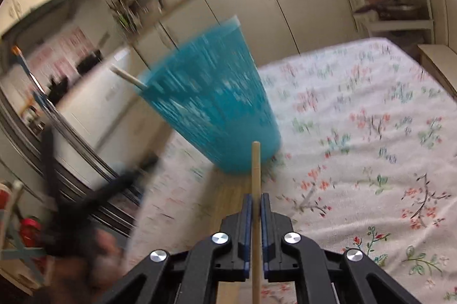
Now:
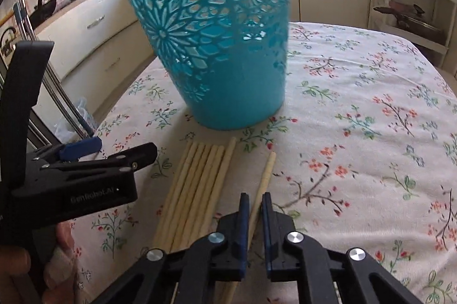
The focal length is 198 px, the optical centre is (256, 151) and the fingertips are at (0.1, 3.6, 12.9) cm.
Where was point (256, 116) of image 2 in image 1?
[260, 160]
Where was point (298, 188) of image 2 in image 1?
[294, 204]
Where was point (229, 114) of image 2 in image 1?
[241, 165]
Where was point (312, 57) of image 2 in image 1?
[299, 93]
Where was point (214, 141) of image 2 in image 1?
[235, 185]
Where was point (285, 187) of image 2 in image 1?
[285, 205]
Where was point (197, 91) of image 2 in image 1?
[216, 156]
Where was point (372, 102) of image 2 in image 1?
[348, 121]
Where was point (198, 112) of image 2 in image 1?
[221, 167]
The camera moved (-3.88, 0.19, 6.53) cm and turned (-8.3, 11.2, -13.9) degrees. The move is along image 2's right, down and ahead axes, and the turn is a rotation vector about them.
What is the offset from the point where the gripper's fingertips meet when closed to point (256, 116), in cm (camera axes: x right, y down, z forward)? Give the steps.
Match in image 1: (260, 160)
Lens distortion: small
Without the rotation = (260, 160) rotated by (8.3, -11.2, 13.9) degrees = (222, 127)
Parallax in x = 222 - 256 = -34 px
Pixels from centre = 222 - 256 = -34 px
Depth = (focal length · move right - pixels from centre · move ahead) / parallax = (198 · (-3.88) - (-34) · 6.53) / (-34) = (-768.24 - (-222.02)) / (-34) = -546.22 / (-34) = 16.1 cm
Right of the camera = (x - centre x) · depth / focal length = (256 - 256) · 16.1 / 198 = 0.0 cm
Down from the camera = (y - centre y) · depth / focal length = (116 - 151) · 16.1 / 198 = -2.8 cm
Offset = (right, down, depth) - fingertips = (0.0, -2.8, 16.1) - (0.1, 3.6, 12.9) = (-0.1, -6.4, 3.2) cm
Between the fingers? no
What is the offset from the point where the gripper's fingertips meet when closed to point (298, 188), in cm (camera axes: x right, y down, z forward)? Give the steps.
Match in image 1: (294, 204)
Lens distortion: small
Without the rotation = (294, 204) rotated by (8.3, -11.2, 13.9) degrees = (245, 177)
Parallax in x = 245 - 298 = -53 px
Pixels from centre = 245 - 256 = -11 px
Depth = (focal length · move right - pixels from centre · move ahead) / parallax = (198 · (-3.88) - (-11) · 6.53) / (-53) = (-768.24 - (-71.83)) / (-53) = -696.41 / (-53) = 13.1 cm
Right of the camera = (x - centre x) · depth / focal length = (298 - 256) · 13.1 / 198 = 2.8 cm
Down from the camera = (y - centre y) · depth / focal length = (188 - 151) · 13.1 / 198 = 2.4 cm
Offset = (right, down, depth) - fingertips = (2.8, 2.4, 13.1) - (0.1, 3.6, 12.9) = (2.7, -1.2, 0.2) cm
Between the fingers? maybe
